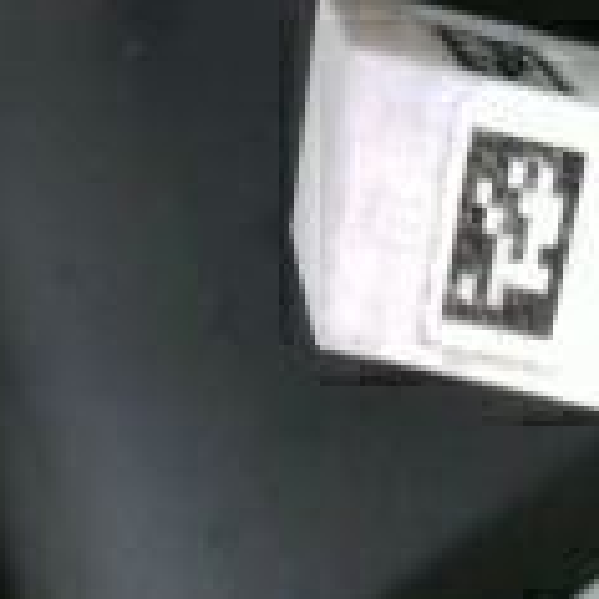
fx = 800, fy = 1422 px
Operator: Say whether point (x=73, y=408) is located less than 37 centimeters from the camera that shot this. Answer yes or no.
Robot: yes
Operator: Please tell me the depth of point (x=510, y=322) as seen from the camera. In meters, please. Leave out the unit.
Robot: 0.145
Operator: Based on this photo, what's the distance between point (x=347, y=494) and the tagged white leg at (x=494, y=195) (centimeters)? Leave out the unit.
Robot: 6.0
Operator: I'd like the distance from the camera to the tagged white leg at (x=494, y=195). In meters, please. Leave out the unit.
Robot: 0.139
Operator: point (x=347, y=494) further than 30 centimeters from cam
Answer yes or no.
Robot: no
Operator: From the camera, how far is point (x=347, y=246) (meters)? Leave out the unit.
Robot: 0.136
